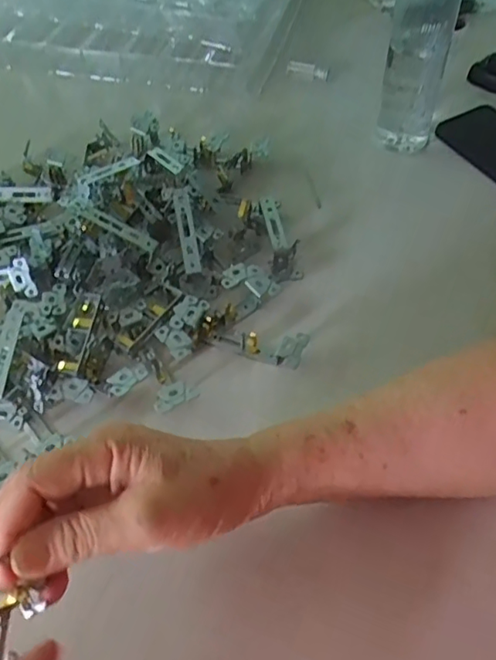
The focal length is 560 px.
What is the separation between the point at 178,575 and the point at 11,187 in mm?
405

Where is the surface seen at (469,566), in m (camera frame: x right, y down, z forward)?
(0.141, 0.151, 0.352)

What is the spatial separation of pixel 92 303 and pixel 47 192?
6.08 inches

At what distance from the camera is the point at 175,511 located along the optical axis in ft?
0.90

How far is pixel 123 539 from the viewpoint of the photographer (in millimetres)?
269

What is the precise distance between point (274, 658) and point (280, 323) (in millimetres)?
248

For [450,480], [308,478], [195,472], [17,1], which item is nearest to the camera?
[195,472]

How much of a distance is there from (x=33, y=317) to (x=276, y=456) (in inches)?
9.93

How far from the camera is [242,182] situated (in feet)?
1.98

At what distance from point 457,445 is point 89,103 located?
1.971ft

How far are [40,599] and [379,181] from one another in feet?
1.87

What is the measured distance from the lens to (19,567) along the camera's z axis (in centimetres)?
25.9

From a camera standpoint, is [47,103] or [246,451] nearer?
[246,451]

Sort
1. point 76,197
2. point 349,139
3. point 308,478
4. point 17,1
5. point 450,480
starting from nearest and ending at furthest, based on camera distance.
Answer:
point 308,478 → point 450,480 → point 76,197 → point 349,139 → point 17,1

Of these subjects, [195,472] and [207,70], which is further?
[207,70]

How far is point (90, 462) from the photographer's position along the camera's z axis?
282mm

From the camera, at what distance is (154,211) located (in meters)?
0.53

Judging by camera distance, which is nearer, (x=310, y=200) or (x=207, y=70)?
(x=310, y=200)

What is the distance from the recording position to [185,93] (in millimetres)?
689

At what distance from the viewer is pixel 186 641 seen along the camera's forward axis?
12.66 inches

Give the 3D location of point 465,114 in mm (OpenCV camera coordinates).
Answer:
(258, -255, 669)

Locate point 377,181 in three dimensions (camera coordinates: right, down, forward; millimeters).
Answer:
(156, -179, 680)

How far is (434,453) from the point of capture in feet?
1.10
